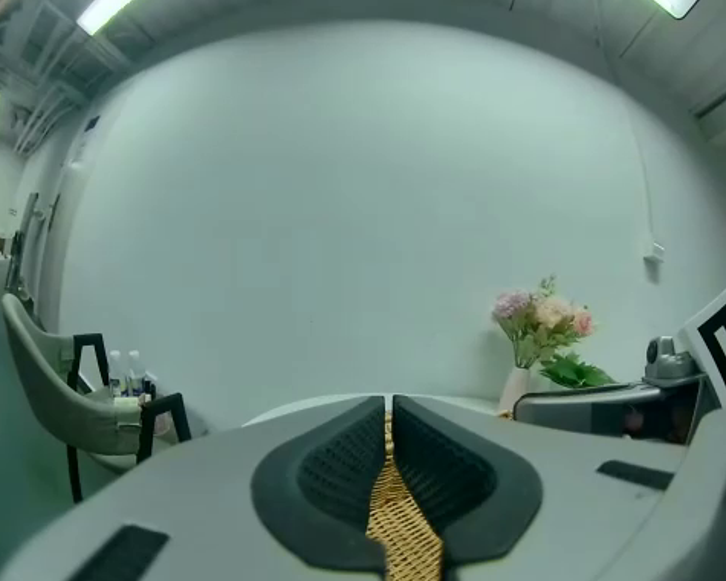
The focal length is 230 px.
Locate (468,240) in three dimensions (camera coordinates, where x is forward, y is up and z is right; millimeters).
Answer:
(597, 140, 293)

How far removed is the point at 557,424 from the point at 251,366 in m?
0.76

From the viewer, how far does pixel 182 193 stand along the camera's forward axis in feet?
2.57

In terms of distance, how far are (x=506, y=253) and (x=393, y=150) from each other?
18.20 inches

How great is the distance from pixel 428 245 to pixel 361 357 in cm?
36.2

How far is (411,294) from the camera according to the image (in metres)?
0.62

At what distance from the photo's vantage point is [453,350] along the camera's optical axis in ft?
1.94

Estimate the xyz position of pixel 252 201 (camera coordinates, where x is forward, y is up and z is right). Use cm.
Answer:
(71.6, 29.4, -37.0)

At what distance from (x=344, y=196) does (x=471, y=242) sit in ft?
1.29

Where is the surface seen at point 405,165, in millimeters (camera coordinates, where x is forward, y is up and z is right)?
(637, 377, 123)

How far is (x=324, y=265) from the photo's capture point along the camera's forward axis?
2.165 ft

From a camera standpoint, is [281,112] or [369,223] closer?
[369,223]

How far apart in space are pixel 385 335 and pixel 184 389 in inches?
30.62

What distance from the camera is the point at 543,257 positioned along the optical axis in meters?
0.56

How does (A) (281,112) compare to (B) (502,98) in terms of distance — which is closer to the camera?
(B) (502,98)

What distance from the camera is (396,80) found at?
663 millimetres

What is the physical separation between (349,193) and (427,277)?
338mm

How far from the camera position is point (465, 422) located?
7.4 centimetres

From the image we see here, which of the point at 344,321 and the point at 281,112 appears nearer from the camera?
the point at 344,321

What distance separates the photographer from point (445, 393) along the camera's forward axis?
58.8 cm

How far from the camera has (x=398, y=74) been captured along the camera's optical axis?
664 mm
